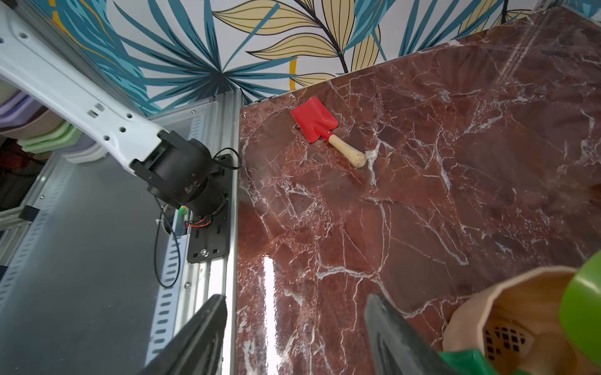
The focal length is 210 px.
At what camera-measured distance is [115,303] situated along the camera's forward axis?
1.138 feet

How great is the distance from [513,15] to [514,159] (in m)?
0.430

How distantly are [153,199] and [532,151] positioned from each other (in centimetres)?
65.8

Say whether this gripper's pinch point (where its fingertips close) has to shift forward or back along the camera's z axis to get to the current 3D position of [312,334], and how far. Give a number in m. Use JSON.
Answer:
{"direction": "forward", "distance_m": 0.172}

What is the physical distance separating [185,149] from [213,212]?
0.130 metres

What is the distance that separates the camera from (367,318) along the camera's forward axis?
0.100m

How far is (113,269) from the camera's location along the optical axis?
0.378m

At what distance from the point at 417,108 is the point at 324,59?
257 mm

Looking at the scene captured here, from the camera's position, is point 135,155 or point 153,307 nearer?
point 135,155

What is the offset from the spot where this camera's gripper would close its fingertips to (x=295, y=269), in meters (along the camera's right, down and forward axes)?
(-0.001, 0.067, 0.215)

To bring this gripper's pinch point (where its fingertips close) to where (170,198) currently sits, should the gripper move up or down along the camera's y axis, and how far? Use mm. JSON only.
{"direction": "up", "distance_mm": 32}

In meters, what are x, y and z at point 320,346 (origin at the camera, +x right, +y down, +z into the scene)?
(0.030, 0.186, 0.260)

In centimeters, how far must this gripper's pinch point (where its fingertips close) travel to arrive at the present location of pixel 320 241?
23.1

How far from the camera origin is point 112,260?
0.389 metres

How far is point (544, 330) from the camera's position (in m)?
0.206

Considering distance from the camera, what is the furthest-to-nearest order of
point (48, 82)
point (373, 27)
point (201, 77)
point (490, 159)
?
point (201, 77), point (373, 27), point (490, 159), point (48, 82)

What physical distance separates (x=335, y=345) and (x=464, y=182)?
27.9 centimetres

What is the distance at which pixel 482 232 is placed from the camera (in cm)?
27.5

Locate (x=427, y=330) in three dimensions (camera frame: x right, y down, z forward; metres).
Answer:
(0.152, 0.157, 0.243)

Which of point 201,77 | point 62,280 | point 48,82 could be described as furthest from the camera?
point 201,77

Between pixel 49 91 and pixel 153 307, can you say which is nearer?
pixel 49 91

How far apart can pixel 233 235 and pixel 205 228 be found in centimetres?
5.2

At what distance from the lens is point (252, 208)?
1.242ft

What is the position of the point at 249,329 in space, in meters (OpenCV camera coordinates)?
(-0.062, 0.185, 0.287)

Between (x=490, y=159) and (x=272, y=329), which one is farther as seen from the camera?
(x=490, y=159)

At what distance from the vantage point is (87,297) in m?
0.364

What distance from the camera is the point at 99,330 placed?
0.331 m
